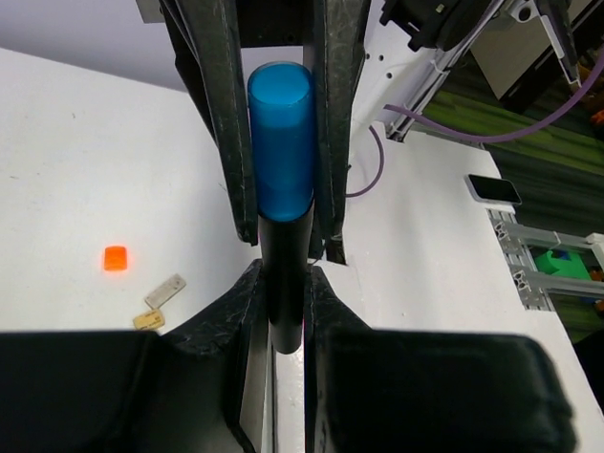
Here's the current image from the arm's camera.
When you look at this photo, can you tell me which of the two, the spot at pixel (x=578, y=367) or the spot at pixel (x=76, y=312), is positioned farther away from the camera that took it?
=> the spot at pixel (x=578, y=367)
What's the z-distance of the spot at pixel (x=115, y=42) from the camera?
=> 686 millimeters
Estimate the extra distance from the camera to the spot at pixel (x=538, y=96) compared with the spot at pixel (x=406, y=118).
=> 2145 millimeters
